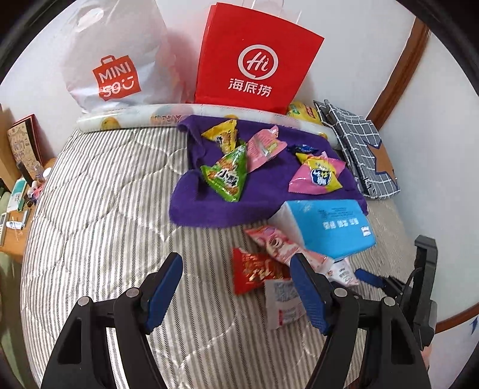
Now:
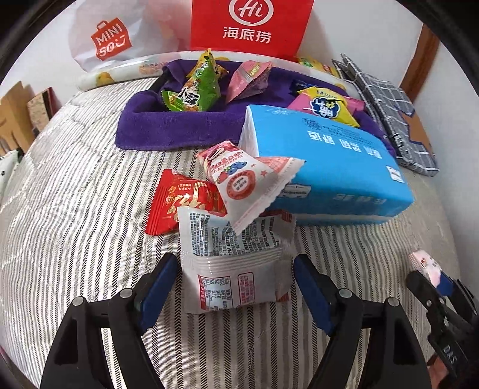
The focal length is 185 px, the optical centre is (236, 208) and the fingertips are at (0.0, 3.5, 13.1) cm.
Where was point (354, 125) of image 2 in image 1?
[339, 187]
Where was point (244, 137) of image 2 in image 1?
[282, 223]
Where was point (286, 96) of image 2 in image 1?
[286, 156]
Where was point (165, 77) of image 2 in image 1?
[188, 140]
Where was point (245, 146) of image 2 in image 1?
[285, 230]
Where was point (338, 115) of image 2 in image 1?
[329, 183]
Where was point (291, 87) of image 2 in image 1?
[290, 148]
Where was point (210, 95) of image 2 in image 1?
[244, 175]
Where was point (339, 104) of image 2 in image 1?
[330, 174]
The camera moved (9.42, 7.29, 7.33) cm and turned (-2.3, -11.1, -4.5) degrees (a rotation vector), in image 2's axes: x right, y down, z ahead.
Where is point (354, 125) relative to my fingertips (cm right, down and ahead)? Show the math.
In image 1: (339, 187)
Lens distortion: too large to triangulate
Estimated depth ~ 18.0 cm
Right of the camera ~ 15.0 cm
Down from the camera ~ -10.5 cm
From the fingertips = (right, down, depth) - fingertips = (15.0, -10.5, 18.0) - (0.0, 3.5, 13.1) = (15.0, -14.0, 4.9) cm
Between the fingers? no
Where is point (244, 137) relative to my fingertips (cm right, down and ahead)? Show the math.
In image 1: (282, 223)
Lens distortion: small
Without the rotation = (282, 223) rotated by (2.3, 11.1, 4.5) degrees = (321, 222)
Disparity in y = 222 - 137 = 85 px
Pixels from centre = 222 - 208 = 14 px
Depth = (focal length * move down - pixels from centre * move ahead) / disparity = (185 * 7.29 - 14 * 7.33) / 85 = (1348.65 - 102.62) / 85 = 1246.03 / 85 = 14.7 cm
Right of the camera ~ 0.7 cm
Down from the camera ~ -5.9 cm
From the fingertips = (right, down, depth) - fingertips = (0.7, -5.9, 14.7) - (0.0, 3.5, 13.1) = (0.7, -9.4, 1.6) cm
Between the fingers? no
